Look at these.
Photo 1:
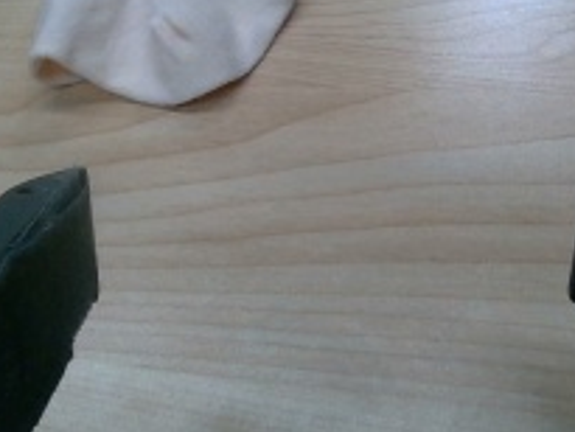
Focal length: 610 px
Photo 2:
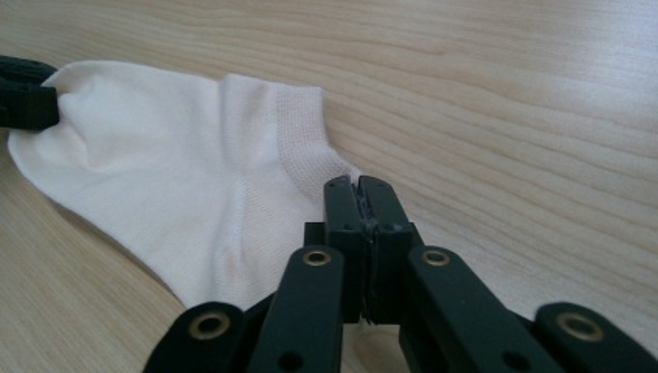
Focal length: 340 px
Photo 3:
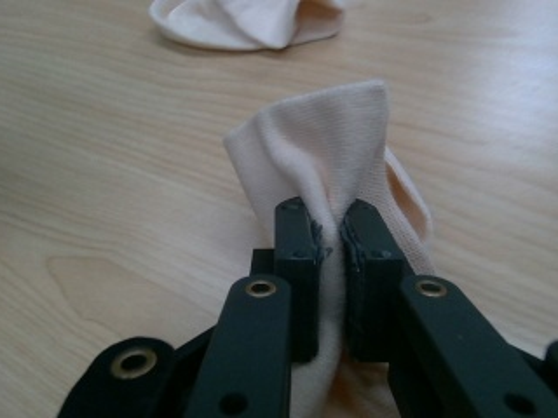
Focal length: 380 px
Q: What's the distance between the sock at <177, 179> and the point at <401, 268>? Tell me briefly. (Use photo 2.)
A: Roughly 9.4 cm.
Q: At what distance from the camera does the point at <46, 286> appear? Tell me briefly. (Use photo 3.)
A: About 14.9 cm.
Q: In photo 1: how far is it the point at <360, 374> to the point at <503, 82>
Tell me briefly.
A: Just about 8.9 cm.
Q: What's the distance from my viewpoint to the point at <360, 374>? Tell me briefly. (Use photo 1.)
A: 12.2 cm.
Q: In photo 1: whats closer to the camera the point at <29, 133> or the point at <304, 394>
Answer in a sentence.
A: The point at <304, 394> is closer to the camera.
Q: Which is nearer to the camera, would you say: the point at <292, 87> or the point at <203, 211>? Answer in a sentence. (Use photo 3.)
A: That's the point at <203, 211>.
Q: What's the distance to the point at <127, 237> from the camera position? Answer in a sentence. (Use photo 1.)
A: It's 15.3 cm away.
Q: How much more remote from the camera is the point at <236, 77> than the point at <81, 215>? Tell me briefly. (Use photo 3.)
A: Just about 4.3 cm.
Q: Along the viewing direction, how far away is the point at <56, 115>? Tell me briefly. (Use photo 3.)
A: About 20.6 cm from the camera.
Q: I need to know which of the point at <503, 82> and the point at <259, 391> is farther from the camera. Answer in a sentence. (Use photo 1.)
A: The point at <503, 82> is further away.
